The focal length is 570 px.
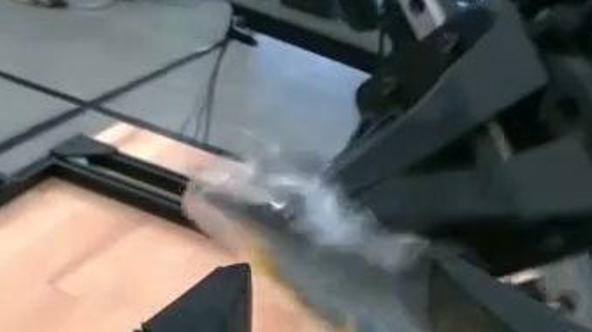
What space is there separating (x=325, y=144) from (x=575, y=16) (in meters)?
2.747

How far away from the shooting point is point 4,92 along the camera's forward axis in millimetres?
2744

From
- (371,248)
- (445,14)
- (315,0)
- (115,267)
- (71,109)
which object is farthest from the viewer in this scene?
(71,109)

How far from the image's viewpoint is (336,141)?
117.69 inches

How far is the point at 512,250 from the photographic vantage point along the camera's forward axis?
0.155 meters

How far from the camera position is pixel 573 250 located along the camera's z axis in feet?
0.492

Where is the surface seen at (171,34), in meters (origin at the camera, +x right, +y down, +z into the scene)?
(-0.901, -0.948, 4.098)

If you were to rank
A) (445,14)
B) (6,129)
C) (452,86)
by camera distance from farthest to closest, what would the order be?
(6,129), (445,14), (452,86)

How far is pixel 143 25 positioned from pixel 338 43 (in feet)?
11.292

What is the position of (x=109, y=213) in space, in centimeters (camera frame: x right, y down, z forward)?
(-21.1, 5.4, 63.7)

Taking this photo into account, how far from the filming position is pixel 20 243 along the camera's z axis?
55.9 cm

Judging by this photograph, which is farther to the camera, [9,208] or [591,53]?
[9,208]

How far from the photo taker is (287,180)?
0.422 ft

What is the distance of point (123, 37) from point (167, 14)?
79.8cm

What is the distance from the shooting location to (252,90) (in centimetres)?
337.0

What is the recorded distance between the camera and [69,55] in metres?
3.334

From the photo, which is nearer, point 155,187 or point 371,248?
point 371,248

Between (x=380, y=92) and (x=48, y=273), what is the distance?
453mm

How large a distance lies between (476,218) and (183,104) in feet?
9.925

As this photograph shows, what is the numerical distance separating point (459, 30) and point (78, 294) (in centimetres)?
46.0

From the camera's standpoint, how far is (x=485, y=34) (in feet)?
0.508

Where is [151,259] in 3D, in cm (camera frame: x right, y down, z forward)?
(-14.9, 9.6, 58.3)

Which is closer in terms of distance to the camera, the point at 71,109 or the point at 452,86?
the point at 452,86
